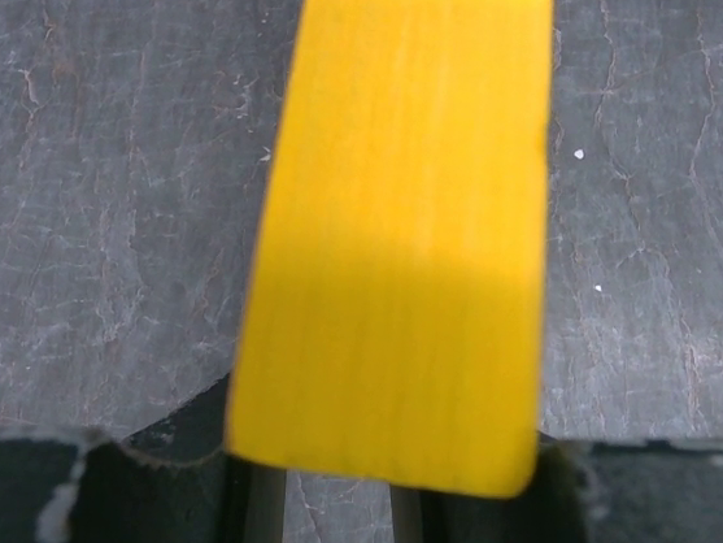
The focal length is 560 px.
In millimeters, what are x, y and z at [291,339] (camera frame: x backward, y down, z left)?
(-65, 8, 8)

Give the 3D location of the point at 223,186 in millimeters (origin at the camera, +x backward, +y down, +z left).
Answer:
(-411, -63, 102)

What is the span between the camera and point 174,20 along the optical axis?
0.457m

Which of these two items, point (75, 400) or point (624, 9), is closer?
point (75, 400)

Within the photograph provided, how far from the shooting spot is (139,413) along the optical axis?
36.7 centimetres

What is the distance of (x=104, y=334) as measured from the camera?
38.4 centimetres

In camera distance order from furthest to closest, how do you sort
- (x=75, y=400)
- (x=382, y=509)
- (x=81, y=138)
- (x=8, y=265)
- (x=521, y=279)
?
(x=81, y=138)
(x=8, y=265)
(x=75, y=400)
(x=382, y=509)
(x=521, y=279)

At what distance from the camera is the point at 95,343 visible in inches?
15.04

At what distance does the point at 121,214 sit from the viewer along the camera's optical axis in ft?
1.342

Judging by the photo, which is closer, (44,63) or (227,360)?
(227,360)

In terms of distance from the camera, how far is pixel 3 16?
1.542 ft

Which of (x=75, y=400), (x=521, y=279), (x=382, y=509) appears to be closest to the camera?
(x=521, y=279)

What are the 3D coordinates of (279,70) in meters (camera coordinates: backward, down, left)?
(-0.436, -0.157, 0.065)

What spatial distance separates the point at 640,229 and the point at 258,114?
0.285 m

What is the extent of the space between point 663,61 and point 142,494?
0.478 metres

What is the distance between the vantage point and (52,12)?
18.42 inches

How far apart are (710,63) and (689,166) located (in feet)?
0.292

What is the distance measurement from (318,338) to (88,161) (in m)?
0.423

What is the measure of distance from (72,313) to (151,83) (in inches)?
7.48

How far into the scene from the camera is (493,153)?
0.069 metres

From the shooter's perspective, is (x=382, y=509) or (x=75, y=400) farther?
(x=75, y=400)

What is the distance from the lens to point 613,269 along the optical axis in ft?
1.232

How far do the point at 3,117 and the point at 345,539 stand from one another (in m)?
0.411
